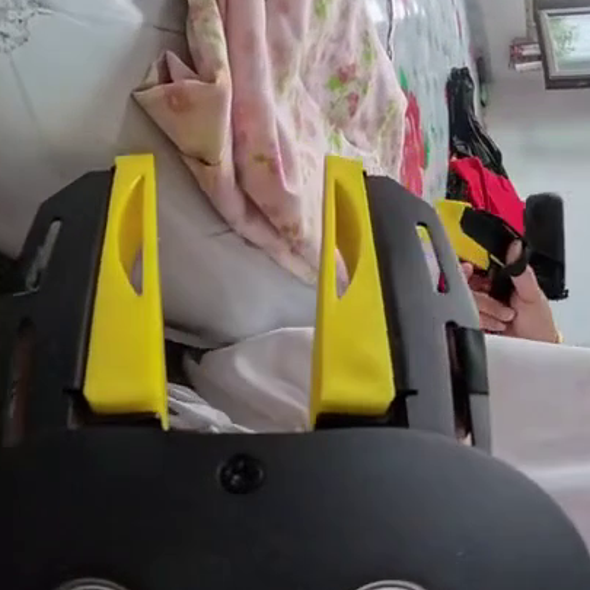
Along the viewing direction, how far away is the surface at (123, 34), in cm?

13 cm

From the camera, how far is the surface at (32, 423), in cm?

6 cm

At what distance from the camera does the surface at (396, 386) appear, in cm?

7 cm

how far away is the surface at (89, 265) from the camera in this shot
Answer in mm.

79 mm

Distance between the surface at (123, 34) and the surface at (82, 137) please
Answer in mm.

47 mm

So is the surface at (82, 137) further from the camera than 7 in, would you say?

no

